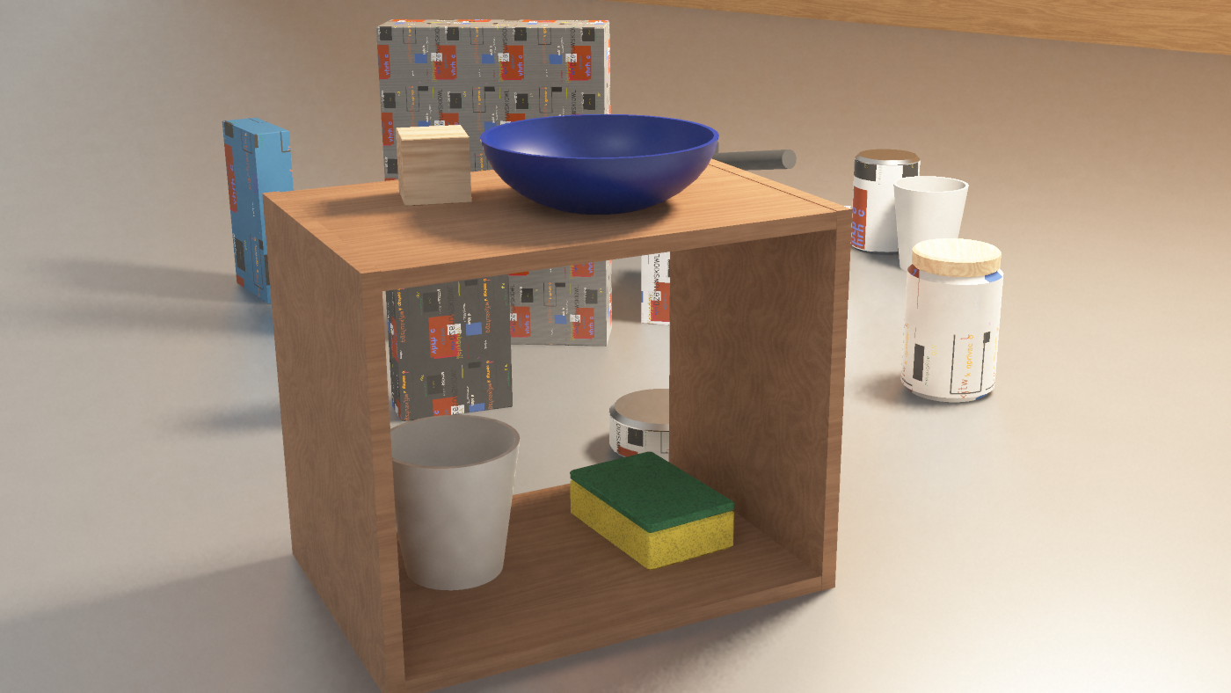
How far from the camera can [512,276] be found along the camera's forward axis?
139.8 cm

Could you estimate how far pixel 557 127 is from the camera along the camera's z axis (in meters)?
0.943

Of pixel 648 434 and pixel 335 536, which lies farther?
pixel 648 434

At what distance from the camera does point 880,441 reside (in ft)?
3.893

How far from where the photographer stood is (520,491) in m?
1.099

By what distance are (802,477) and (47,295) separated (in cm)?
97.0

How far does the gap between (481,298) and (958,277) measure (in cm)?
39.3

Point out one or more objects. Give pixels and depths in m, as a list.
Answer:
- cup (927,211): 1.609 m
- jar (951,319): 1.238 m

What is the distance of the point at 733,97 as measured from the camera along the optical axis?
2.776m

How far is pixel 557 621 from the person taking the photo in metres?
0.895

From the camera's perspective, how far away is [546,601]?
91.9 cm

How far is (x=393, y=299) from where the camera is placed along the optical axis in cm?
120.3

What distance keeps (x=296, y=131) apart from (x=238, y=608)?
165.2 cm

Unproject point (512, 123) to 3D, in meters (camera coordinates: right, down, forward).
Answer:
(-0.064, -0.138, 0.922)

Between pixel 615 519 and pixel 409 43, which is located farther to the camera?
pixel 409 43

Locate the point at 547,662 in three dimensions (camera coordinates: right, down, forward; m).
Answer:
(-0.040, 0.184, 0.870)

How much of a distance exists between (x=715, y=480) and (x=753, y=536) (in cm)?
6.8

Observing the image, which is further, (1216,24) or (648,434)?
(1216,24)
